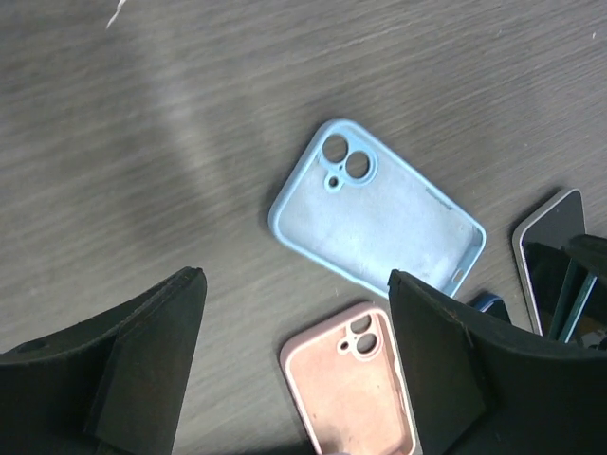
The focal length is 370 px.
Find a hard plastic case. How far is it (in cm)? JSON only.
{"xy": [367, 227], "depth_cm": 23.2}
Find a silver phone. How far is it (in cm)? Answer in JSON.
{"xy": [557, 222], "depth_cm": 29.1}
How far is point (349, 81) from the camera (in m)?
0.20
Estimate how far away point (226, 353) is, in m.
0.22
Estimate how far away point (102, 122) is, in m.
0.16
